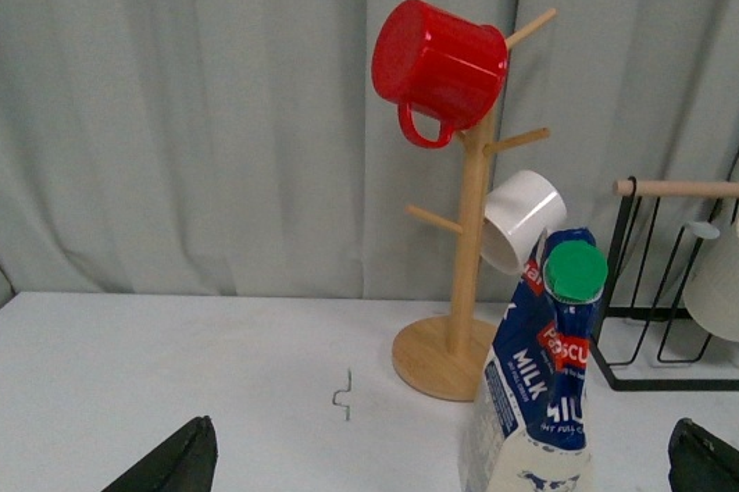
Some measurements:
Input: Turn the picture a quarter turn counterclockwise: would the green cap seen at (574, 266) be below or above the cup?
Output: above
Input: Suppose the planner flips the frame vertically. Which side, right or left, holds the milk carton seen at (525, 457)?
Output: right
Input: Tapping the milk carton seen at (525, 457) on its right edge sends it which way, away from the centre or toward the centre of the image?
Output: toward the centre
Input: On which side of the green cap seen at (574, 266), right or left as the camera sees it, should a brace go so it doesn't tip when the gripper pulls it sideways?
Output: left
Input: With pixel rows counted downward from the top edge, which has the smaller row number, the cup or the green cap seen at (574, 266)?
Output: the cup
